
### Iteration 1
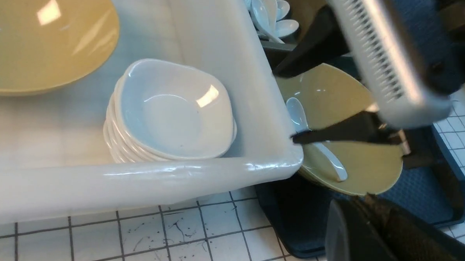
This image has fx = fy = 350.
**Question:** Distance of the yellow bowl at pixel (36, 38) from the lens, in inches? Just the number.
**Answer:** 17.3


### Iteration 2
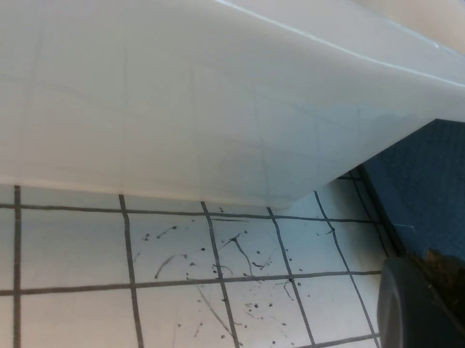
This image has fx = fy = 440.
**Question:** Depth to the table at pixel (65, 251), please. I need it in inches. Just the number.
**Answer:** 8.1

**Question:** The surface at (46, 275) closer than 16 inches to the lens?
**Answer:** Yes.

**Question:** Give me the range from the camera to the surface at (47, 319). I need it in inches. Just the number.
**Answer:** 7.3

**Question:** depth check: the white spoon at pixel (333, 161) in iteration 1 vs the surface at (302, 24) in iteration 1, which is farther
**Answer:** surface at (302, 24) in iteration 1

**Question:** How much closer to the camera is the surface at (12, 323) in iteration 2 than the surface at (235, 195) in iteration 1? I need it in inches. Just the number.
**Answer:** 11.5

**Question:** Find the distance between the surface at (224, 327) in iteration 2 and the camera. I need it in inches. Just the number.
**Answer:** 8.7

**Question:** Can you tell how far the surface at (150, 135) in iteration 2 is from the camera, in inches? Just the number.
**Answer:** 7.5

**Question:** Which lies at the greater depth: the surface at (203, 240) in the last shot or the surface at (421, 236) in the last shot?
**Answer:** surface at (421, 236) in the last shot

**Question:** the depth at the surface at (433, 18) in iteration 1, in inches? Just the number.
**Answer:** 7.3

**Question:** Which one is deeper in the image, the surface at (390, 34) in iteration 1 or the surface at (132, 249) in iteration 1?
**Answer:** surface at (132, 249) in iteration 1

